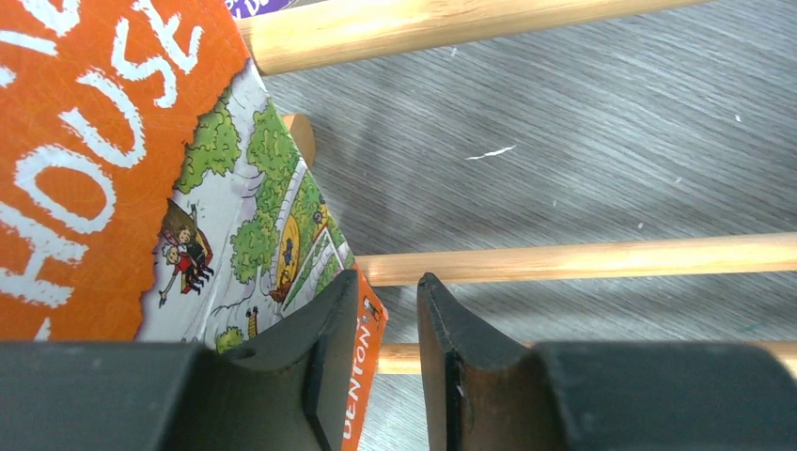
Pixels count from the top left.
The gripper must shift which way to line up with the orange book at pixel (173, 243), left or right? left
